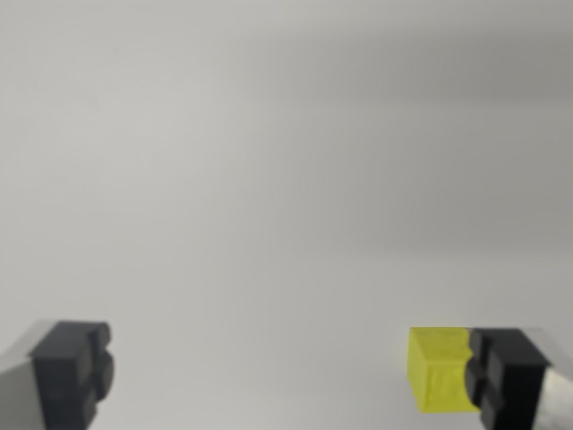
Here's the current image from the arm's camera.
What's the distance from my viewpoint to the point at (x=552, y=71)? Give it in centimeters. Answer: 37cm
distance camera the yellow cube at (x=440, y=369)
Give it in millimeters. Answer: 398mm
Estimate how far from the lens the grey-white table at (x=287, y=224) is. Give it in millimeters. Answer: 417mm
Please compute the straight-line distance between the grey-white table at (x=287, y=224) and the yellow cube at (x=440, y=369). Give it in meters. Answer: 0.18m
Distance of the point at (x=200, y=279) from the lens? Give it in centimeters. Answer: 43cm
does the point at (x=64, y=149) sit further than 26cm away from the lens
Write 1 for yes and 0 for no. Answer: 1
